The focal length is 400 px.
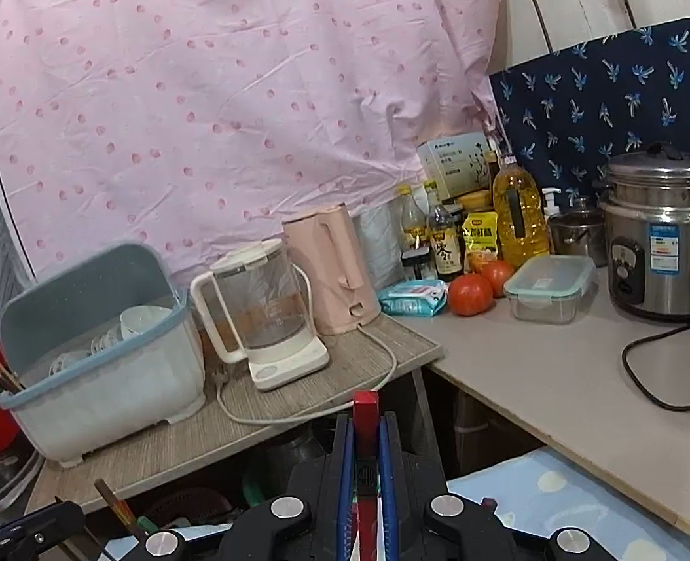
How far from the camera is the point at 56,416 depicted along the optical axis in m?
0.528

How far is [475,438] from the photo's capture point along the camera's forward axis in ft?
2.604

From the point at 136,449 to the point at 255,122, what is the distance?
0.695m

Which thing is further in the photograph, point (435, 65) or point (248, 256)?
point (435, 65)

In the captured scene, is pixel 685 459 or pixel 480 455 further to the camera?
pixel 480 455

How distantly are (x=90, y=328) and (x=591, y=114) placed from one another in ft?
4.019

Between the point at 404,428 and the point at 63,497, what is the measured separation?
0.683 meters

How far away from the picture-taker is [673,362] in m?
0.422

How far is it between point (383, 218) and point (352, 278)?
33.4cm

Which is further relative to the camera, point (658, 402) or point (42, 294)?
point (42, 294)

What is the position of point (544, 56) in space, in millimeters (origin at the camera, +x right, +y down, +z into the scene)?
(479, -575, 811)

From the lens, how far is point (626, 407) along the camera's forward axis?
39.0 centimetres

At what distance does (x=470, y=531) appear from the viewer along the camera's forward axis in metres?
0.063

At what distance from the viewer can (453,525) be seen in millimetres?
66

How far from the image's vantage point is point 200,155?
80.9 centimetres

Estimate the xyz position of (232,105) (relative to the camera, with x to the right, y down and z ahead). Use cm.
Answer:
(-24.8, -38.9, 81.1)

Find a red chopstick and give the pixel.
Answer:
(365,511)

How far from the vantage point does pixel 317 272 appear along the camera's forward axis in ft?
2.490
